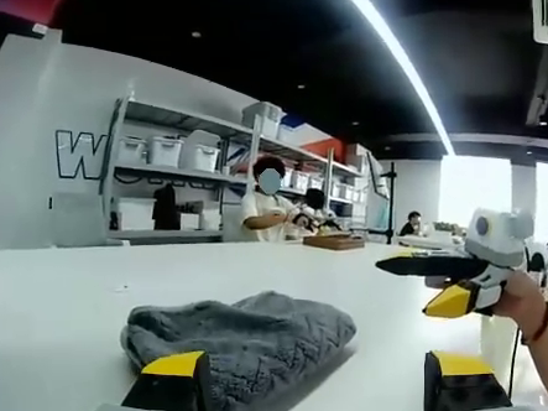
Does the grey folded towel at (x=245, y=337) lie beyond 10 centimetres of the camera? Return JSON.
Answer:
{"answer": true}
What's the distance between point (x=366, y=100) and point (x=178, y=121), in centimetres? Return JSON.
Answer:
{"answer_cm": 276.5}
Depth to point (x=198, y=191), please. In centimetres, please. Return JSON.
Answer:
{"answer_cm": 313.0}
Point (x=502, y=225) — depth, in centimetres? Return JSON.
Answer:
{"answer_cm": 21.4}
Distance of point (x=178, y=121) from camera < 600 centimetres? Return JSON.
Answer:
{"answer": true}
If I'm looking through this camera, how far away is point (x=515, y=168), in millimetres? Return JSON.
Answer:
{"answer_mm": 3803}
